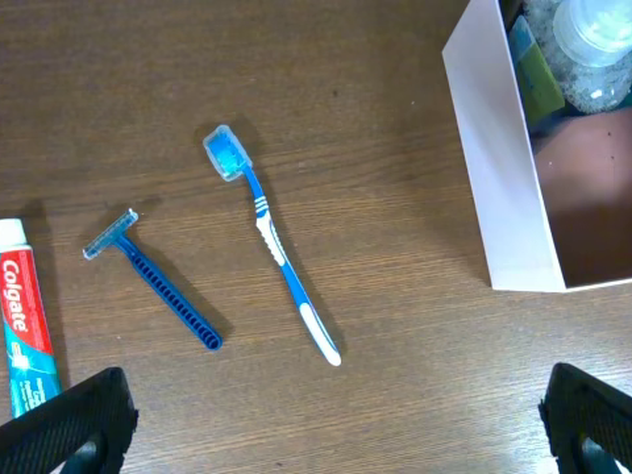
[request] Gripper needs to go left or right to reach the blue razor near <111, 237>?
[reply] Left
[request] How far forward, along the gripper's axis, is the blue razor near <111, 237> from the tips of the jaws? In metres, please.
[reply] 0.195 m
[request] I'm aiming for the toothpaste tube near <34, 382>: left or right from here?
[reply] Left
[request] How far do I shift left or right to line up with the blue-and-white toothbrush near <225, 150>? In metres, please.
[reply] Left: 0.084 m
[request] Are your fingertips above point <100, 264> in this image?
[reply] No
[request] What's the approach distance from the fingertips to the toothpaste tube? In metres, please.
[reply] 0.139 m
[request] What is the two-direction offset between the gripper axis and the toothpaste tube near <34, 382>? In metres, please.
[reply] Left: 0.204 m, down: 0.138 m
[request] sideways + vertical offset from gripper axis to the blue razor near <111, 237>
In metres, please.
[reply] Left: 0.161 m, down: 0.059 m
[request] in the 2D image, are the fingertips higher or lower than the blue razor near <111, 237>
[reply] Lower
